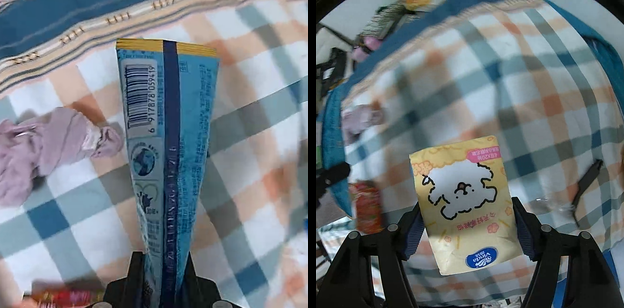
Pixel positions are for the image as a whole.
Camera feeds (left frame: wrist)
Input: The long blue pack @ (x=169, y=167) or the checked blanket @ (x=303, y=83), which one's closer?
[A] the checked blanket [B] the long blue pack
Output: B
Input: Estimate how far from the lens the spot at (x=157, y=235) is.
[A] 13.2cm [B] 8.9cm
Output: B
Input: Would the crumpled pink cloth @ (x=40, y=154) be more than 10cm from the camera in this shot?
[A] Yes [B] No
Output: A
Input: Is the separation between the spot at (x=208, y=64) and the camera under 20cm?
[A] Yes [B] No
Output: A
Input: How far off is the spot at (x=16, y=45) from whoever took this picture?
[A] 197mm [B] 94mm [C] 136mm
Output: A
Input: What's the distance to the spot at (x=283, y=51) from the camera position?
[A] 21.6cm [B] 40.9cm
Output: A
